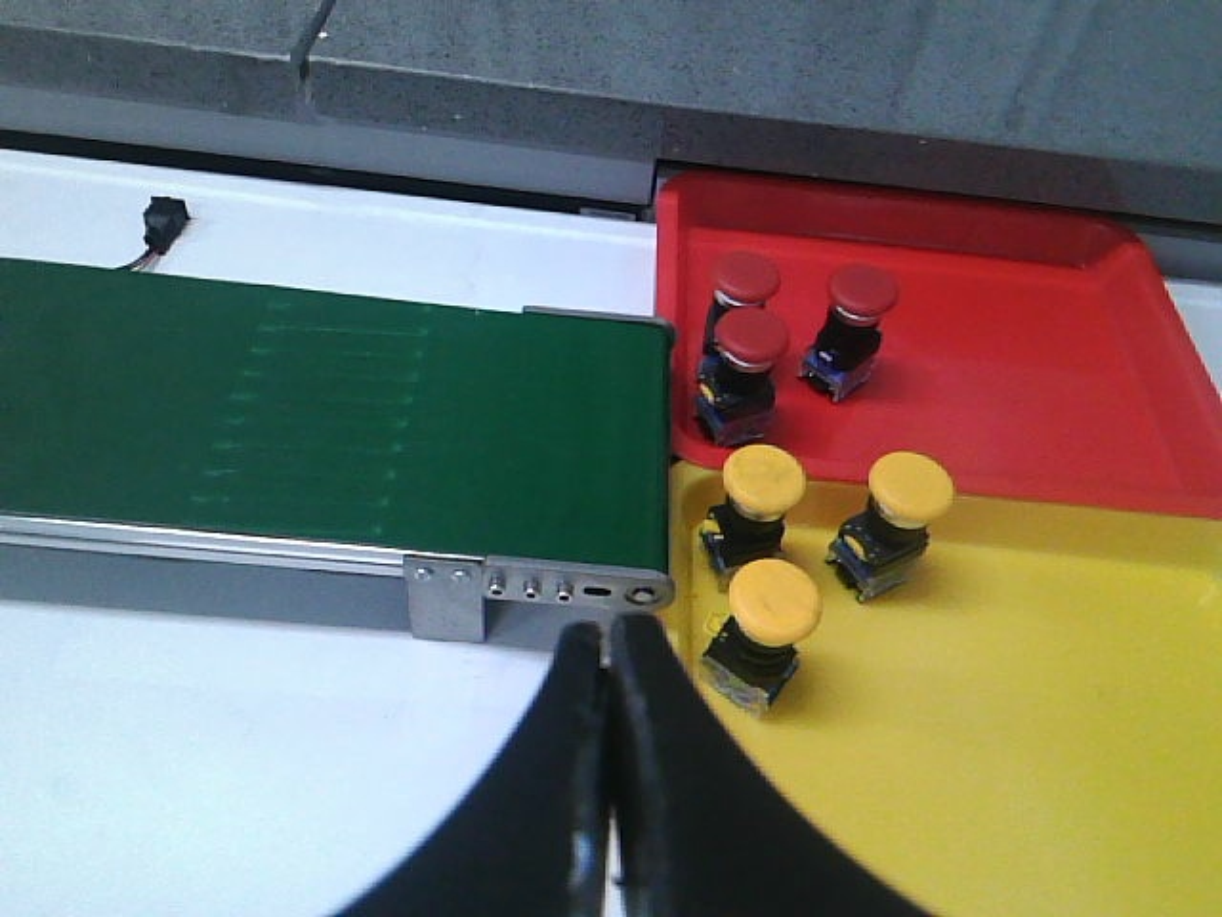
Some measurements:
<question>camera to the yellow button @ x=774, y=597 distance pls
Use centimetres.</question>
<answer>Its depth is about 38 cm.</answer>
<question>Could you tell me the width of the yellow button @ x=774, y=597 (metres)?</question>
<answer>That'd be about 0.03 m.</answer>
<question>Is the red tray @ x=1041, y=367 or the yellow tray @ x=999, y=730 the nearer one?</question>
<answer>The yellow tray, by the look of it.</answer>
